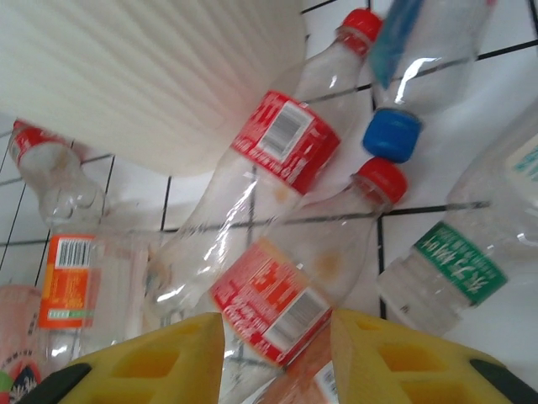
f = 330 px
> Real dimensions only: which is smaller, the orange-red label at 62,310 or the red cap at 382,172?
the red cap
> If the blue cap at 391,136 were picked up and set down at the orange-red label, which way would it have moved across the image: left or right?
left
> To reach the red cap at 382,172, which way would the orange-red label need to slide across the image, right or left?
right
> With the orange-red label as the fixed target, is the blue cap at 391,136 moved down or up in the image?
down
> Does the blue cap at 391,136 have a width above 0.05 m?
no
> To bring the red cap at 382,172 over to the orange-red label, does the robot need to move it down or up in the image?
down
